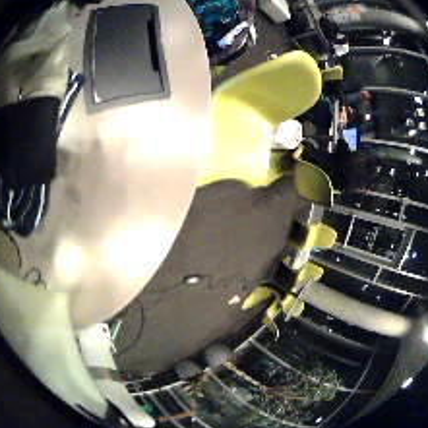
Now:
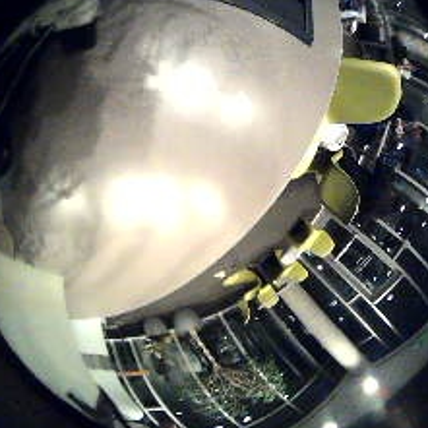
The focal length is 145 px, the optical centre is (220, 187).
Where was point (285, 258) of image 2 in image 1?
[296, 264]
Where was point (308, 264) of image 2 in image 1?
[322, 261]
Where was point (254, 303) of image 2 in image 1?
[282, 317]
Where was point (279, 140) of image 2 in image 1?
[167, 163]
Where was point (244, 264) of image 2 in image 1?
[256, 282]
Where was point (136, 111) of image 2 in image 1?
[87, 173]
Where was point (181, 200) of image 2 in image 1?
[117, 209]
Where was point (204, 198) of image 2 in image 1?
[130, 207]
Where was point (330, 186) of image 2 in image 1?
[301, 181]
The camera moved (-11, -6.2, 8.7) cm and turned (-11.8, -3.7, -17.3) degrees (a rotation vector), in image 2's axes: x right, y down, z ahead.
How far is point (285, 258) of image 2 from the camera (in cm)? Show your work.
Match in image 1: (296, 264)
Lens distortion: too large to triangulate
Depth: about 293.9 cm
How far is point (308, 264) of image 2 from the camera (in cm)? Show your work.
Match in image 1: (322, 261)
Lens distortion: too large to triangulate
Depth: about 296.7 cm
